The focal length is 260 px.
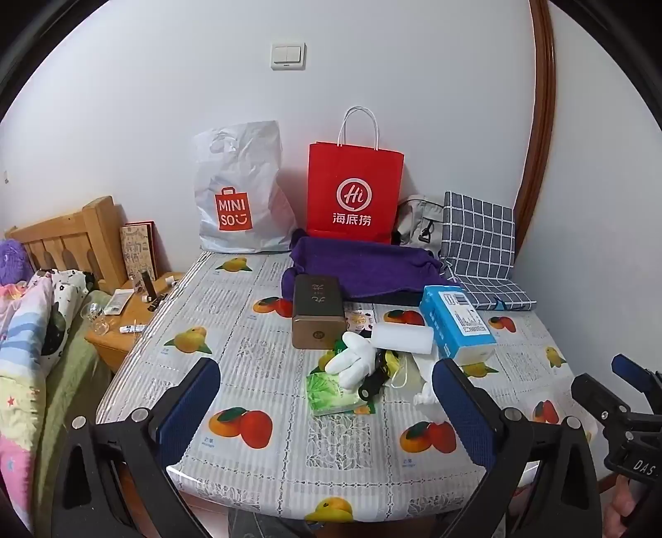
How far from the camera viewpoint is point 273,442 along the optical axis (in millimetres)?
264

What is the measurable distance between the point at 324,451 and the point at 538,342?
0.53 metres

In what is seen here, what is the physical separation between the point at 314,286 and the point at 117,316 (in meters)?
0.69

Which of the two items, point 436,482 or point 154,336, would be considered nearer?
point 436,482

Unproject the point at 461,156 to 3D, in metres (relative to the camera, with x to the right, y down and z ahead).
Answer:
(0.406, -0.394, 0.613)

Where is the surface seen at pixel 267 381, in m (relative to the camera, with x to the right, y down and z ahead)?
(-0.083, 0.133, 0.336)

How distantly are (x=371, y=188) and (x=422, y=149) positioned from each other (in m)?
0.23

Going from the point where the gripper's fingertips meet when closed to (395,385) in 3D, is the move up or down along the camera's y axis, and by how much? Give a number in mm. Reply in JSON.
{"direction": "down", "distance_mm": 91}

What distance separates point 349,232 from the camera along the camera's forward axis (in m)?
0.65

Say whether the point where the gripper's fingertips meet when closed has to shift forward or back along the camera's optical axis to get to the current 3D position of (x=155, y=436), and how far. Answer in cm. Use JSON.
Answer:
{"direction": "back", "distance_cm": 7.6}

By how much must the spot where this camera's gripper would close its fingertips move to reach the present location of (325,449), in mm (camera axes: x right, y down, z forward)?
(-2, 161, 133)

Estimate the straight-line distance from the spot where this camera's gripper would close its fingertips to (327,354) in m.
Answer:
0.27

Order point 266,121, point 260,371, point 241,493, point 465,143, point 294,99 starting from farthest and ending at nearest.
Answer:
point 465,143
point 294,99
point 266,121
point 260,371
point 241,493

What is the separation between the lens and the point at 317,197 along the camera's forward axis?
23.63 inches

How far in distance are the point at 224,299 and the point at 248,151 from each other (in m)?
0.31

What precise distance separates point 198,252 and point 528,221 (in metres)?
1.16

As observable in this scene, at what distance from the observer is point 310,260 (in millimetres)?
611

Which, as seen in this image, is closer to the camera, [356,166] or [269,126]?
[269,126]

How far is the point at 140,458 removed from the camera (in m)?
0.04

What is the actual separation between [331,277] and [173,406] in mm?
398

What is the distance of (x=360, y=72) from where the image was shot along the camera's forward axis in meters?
0.49

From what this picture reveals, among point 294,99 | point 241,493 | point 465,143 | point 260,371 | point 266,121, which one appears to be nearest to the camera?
point 241,493

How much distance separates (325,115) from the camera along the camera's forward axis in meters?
0.56

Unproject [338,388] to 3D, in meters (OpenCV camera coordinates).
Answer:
(0.015, 0.131, 0.311)

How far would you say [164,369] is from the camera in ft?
1.05

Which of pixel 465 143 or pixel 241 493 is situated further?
pixel 465 143

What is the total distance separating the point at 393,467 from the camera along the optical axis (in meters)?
0.24
